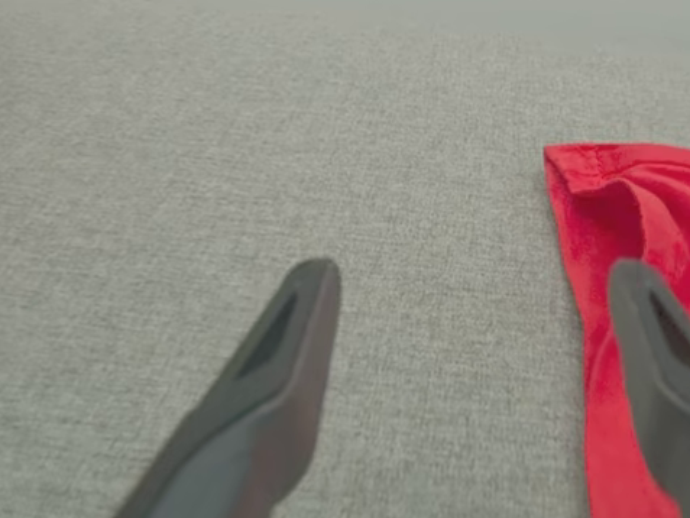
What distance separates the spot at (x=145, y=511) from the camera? That's 2.8 inches.
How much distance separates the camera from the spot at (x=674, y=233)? It's roughly 7.4 inches from the lens.
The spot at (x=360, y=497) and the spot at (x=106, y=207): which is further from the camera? Probably the spot at (x=106, y=207).
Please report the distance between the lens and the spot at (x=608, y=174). Somewhere near 8.3 inches.
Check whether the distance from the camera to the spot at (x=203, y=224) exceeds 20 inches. No.
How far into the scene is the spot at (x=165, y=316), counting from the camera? It's about 7.8 inches away.
